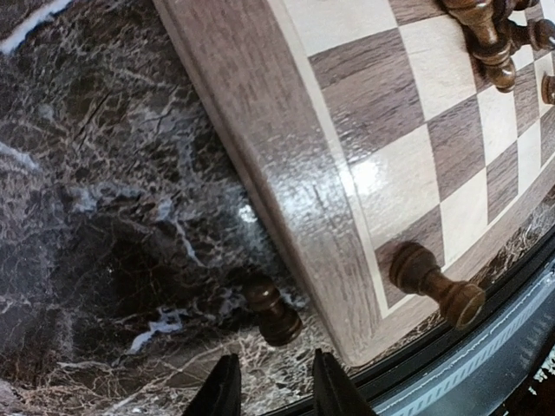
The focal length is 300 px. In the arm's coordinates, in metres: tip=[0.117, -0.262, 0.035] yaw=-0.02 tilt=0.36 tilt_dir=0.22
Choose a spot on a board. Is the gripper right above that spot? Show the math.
Board: at (286, 173)
Where the gripper would land: (262, 338)
Offset right in the image ≈ 0.003 m
Offset up in the image ≈ 0.066 m
Image right, in the arm's axes = (cos(yaw), sin(yaw)) = (cos(-0.02), sin(-0.02)) = (1.000, -0.020)
Image up, in the arm's axes = (-sin(yaw), cos(yaw)) = (0.020, 1.000)
Move = offset right × image right + offset up × image up = 0.003 × (1.000, -0.020) + 0.066 × (0.020, 1.000) = (0.004, 0.066) m
Goal = tip + move = (0.117, -0.262) + (0.004, 0.066) = (0.121, -0.196) m
Length of the move = √(0.004² + 0.066²) = 0.066 m
Lined up (within 0.02 m)? 0.066 ≥ 0.02, so no
